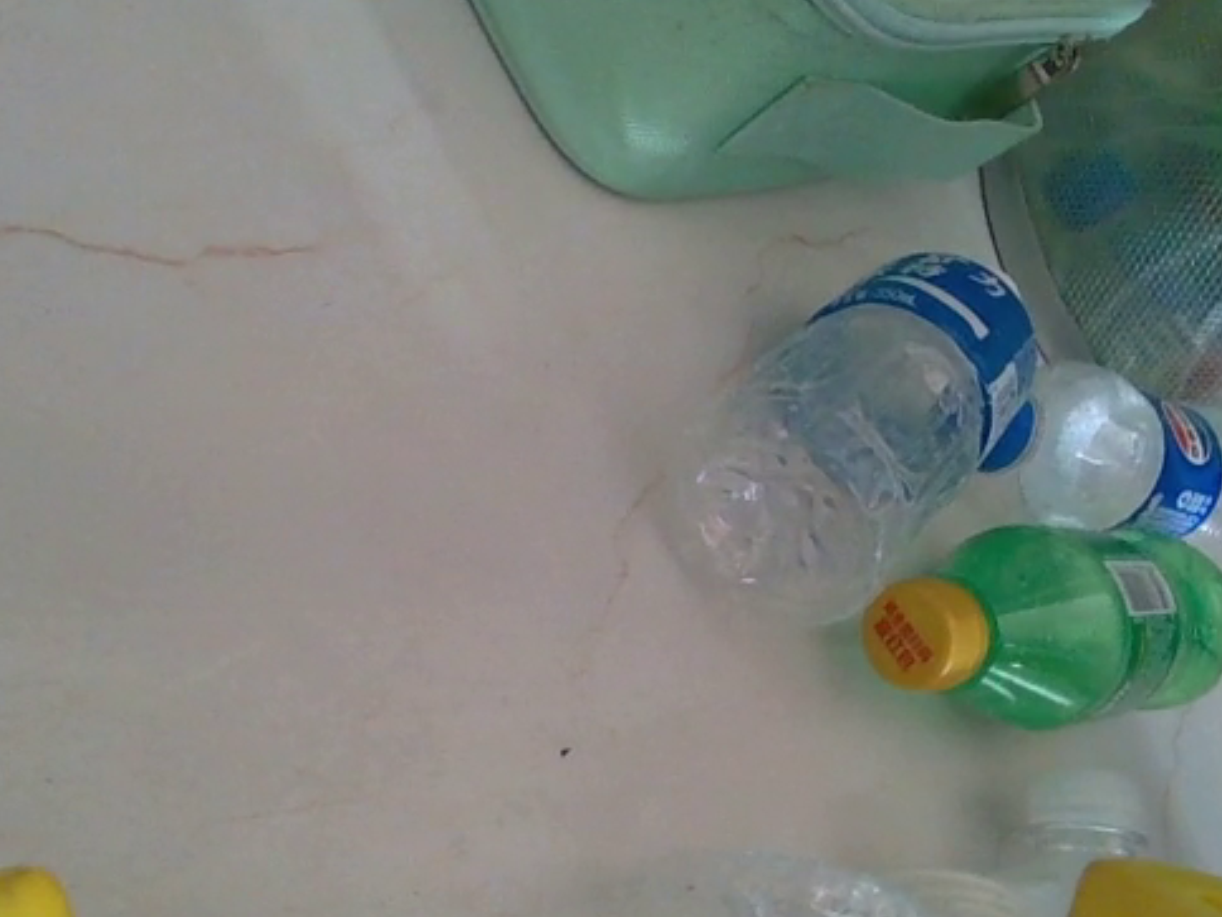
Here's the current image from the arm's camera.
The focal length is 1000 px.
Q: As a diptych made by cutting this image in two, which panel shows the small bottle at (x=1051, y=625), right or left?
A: Right.
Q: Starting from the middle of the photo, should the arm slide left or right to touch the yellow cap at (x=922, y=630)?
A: Right.
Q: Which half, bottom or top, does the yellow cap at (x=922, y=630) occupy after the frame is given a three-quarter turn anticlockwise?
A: Bottom.
